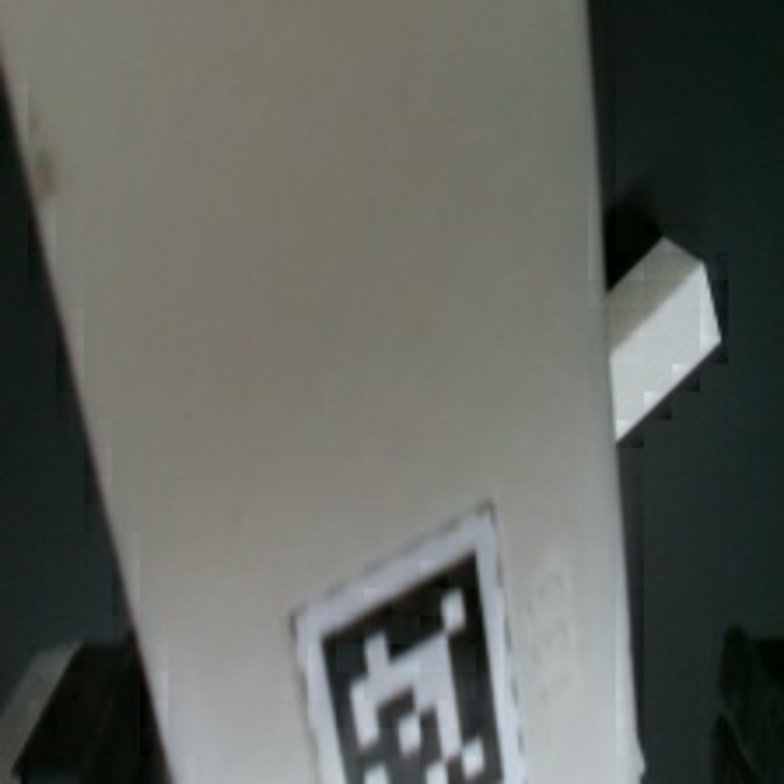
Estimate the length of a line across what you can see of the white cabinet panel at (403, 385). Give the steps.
Real size ≈ 5.9 cm
Edges: (81, 408), (608, 371)
Apparent size = √((608 - 81)² + (408 - 371)²) = 528 px
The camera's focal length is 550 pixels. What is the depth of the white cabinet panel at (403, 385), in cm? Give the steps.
Depth = focal length × real size / apparent size = 550 × 5.9 / 528 = 6.1 cm
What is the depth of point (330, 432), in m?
0.06
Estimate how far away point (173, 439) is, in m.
0.06
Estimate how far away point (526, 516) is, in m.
0.07
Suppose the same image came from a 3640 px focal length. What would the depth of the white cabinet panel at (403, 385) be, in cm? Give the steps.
Depth = focal length × real size / apparent size = 3640 × 5.9 / 528 = 40.7 cm
